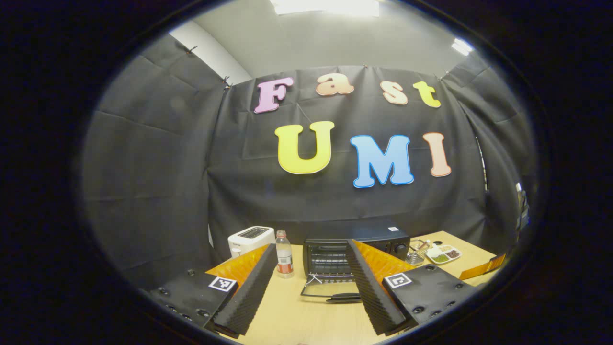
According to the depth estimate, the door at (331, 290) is 37.6 centimeters from the camera.
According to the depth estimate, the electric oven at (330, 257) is 53.2 centimeters from the camera.
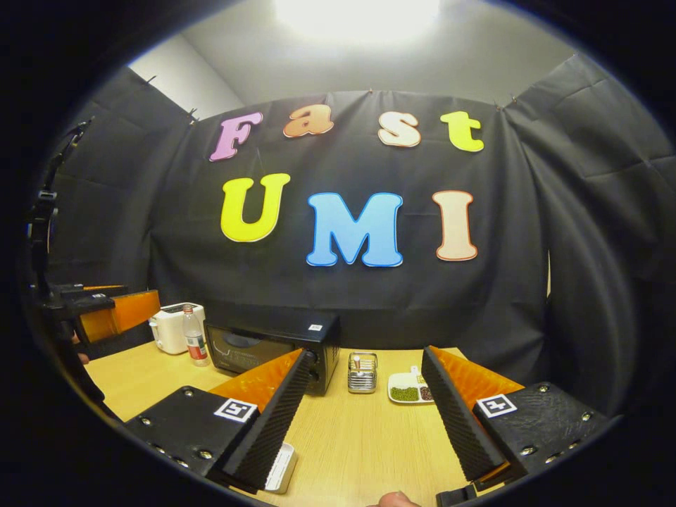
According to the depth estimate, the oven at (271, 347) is 45.2 centimeters from the camera.
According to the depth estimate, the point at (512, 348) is 58.2 centimeters from the camera.
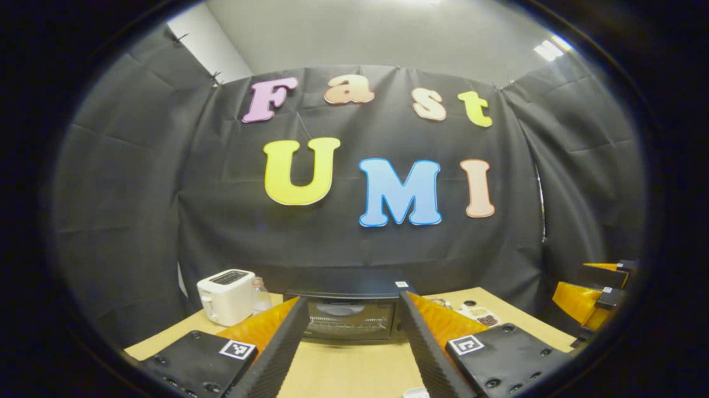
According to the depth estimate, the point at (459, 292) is 75.8 centimeters from the camera.
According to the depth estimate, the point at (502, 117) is 92.2 centimeters from the camera.
